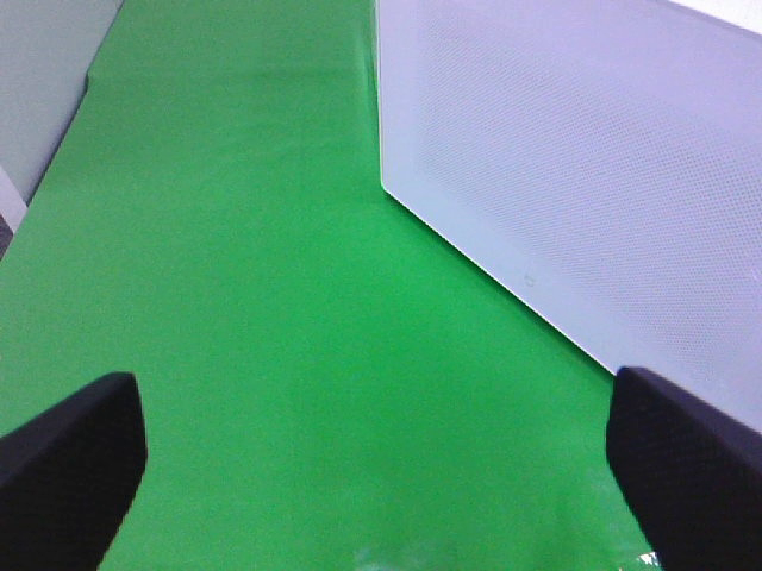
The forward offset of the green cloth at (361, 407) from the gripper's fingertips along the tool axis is 24.4 cm.
